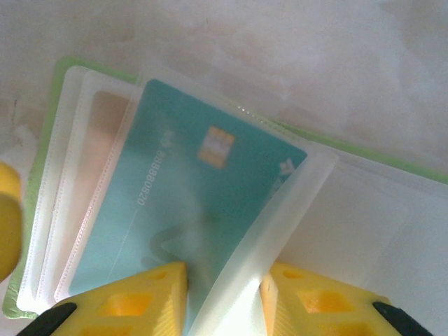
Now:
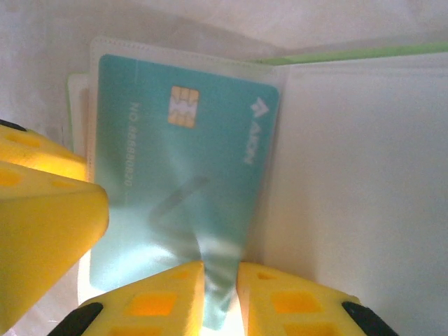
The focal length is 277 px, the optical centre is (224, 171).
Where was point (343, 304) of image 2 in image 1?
on the gripper
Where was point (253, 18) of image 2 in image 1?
[271, 48]
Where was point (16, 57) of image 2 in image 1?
out of view
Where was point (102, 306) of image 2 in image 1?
on the gripper
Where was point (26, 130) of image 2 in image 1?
out of view
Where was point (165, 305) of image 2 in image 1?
moved
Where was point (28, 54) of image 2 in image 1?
out of view
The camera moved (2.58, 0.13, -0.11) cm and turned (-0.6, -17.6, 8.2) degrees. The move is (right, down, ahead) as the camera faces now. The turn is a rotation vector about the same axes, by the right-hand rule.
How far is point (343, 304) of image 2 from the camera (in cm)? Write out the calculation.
In image 1: it moves with the camera, so can't triangulate
Depth ≈ 6.3 cm
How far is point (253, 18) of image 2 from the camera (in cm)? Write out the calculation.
In image 1: (271, 48)
Lens distortion: small
Without the rotation = (271, 48) rotated by (0.6, 17.6, -8.2) degrees = (345, 20)
Shift in x = 345 − 253 = 92 px
Pixels from centre = 345 − 224 = 121 px
Depth = (focal length × move right − pixels from centre × move ahead) / shift = (277 × 2.58 − 121 × (-0.11)) / 92 = (714.66 − (-13.31)) / 92 = 727.97 / 92 = 7.9 cm
